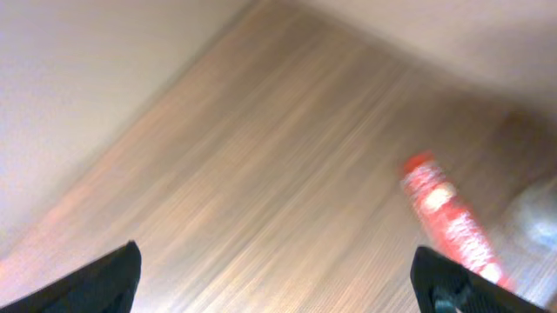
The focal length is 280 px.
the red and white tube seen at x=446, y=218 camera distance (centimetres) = 28.3
